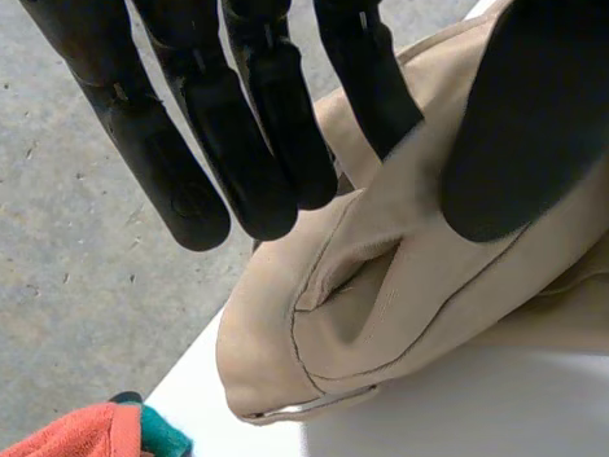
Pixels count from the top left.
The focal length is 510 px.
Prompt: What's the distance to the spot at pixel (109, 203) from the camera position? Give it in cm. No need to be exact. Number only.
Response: 56

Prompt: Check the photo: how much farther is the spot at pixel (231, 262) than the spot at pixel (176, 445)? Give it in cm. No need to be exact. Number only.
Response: 26

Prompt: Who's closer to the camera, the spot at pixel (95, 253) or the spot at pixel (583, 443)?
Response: spot at pixel (583, 443)

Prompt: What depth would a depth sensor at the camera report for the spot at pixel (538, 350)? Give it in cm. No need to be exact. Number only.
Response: 19

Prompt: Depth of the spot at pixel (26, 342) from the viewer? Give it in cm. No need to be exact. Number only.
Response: 54

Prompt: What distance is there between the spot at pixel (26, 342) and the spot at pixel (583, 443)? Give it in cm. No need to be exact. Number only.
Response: 54

